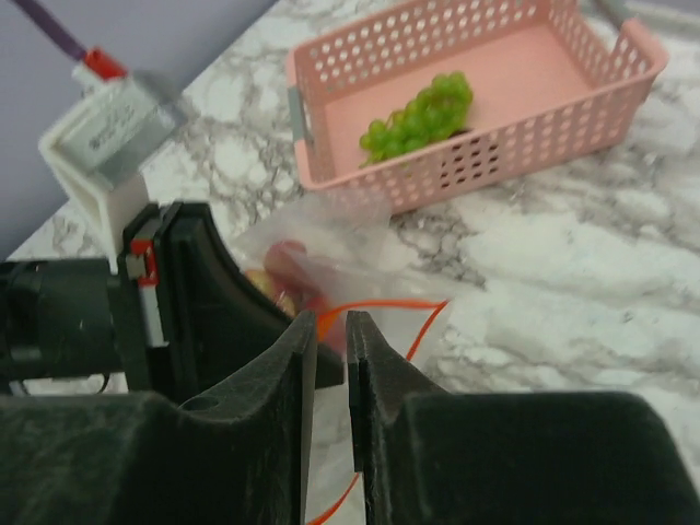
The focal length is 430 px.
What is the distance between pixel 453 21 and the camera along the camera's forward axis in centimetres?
46.3

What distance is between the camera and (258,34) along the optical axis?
65.6cm

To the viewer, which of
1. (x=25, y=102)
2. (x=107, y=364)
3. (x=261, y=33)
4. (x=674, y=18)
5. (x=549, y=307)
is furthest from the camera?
(x=261, y=33)

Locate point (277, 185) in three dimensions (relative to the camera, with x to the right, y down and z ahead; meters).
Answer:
(-0.086, -0.091, 0.494)

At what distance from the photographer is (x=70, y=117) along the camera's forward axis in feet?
0.481

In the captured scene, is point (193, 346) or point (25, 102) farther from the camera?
point (25, 102)

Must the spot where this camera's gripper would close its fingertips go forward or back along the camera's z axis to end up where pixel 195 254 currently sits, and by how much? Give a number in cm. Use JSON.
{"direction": "forward", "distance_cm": 3.1}

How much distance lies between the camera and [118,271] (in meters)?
0.166

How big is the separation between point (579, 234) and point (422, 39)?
0.907 feet

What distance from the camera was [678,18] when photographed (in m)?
0.435

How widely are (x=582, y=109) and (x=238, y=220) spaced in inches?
13.83

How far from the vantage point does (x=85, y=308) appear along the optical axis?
182 millimetres

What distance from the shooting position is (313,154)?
404 mm

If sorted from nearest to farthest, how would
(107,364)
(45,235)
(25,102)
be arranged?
(107,364), (25,102), (45,235)

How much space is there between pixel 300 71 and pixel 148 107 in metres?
0.353

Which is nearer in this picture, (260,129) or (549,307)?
(549,307)

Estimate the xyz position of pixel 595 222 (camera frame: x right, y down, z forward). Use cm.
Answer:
(20.5, -3.5, 36.0)

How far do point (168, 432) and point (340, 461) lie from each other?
0.332 metres

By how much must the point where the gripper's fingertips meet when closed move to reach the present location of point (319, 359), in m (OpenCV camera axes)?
(-0.011, 0.033, 0.084)

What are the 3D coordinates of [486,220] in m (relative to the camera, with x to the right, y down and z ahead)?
(0.122, -0.040, 0.392)

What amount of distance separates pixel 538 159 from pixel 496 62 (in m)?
0.159

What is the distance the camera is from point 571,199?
37.6 centimetres

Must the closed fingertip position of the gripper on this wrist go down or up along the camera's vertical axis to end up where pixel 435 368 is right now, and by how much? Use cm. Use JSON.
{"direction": "down", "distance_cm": 6.5}

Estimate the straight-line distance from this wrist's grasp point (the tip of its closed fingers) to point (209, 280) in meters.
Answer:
0.068

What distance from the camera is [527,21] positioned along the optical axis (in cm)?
47.3

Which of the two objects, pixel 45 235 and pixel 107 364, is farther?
pixel 45 235
